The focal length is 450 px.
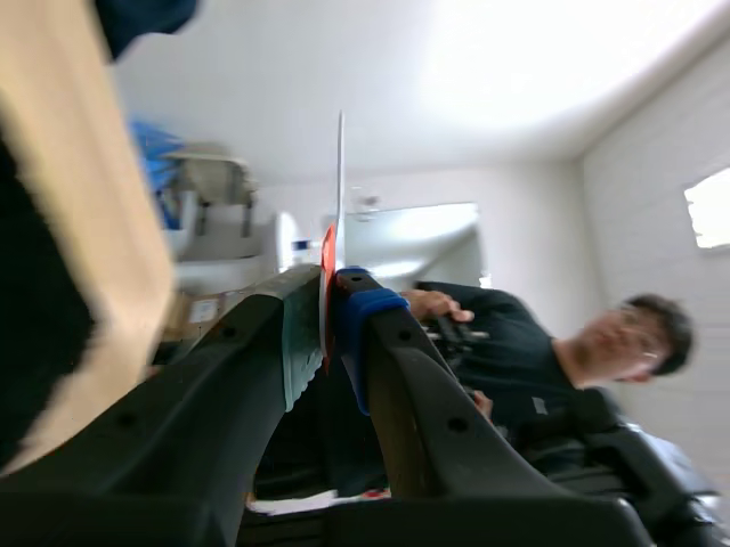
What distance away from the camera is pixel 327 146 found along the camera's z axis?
2.141 meters

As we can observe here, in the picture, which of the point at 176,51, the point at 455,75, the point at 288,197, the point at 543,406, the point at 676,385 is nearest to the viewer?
the point at 543,406

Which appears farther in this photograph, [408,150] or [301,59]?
[408,150]

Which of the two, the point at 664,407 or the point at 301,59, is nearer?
the point at 301,59

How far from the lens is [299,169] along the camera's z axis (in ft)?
7.714

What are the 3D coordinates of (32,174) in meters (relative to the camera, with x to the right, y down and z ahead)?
(-0.245, -0.069, 0.317)

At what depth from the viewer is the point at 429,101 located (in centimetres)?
184.2

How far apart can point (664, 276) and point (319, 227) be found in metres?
1.744

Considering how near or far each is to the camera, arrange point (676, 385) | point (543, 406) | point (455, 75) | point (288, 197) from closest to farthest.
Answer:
point (543, 406)
point (455, 75)
point (676, 385)
point (288, 197)

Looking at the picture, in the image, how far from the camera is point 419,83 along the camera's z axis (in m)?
1.708

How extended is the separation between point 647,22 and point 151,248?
5.607ft

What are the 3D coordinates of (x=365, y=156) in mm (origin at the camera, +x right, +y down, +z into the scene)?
(-33, -585, 2289)

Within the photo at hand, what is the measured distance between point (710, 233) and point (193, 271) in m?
2.317

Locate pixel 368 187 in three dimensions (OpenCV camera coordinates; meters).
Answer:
(-0.018, -0.475, 2.551)

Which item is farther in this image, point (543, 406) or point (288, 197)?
point (288, 197)

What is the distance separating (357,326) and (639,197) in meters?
2.435

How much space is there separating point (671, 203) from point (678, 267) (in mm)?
285

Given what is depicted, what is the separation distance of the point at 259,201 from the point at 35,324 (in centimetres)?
230.5

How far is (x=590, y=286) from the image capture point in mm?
2563

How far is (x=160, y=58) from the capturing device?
1.440m

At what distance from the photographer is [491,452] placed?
6.2 cm

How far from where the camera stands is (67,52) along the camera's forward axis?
1.241 feet

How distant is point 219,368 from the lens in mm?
77
